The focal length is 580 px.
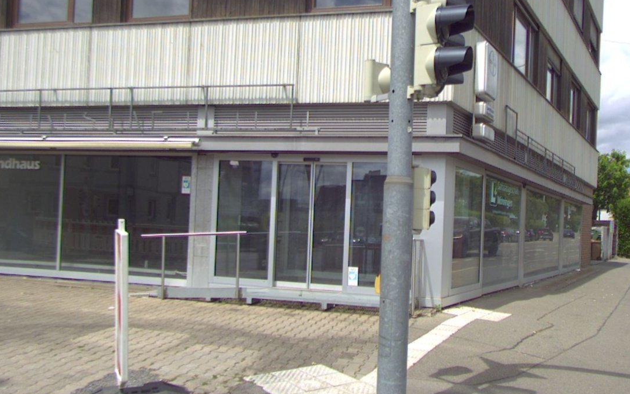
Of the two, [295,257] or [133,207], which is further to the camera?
[133,207]

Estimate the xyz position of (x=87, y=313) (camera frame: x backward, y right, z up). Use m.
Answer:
(-7.53, -2.89, -1.44)

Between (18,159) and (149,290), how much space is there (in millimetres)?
5902

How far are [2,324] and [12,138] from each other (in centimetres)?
487

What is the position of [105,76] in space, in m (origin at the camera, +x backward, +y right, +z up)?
(-10.65, -3.73, 2.06)

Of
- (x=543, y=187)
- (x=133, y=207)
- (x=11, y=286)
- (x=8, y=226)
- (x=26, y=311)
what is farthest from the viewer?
(x=133, y=207)

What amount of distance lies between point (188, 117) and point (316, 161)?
239cm

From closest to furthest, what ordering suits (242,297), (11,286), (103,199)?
(242,297) < (11,286) < (103,199)

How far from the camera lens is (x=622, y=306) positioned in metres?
10.4

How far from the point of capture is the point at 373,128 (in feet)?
30.3

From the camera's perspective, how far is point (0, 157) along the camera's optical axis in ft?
42.7

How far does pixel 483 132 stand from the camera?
9.44 meters

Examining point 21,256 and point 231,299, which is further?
point 21,256

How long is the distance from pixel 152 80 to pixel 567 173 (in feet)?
40.7

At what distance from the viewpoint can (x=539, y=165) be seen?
13139 mm

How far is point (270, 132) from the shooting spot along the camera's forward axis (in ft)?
30.8

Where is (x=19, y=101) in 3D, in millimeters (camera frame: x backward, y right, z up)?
(-11168, -5477, 1704)

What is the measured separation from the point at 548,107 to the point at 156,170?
1179 cm

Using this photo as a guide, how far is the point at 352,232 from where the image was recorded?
2173cm

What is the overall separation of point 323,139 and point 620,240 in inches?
1072

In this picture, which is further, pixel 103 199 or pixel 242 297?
pixel 103 199

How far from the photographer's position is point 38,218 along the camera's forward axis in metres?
14.1

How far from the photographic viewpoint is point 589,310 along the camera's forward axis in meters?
9.49
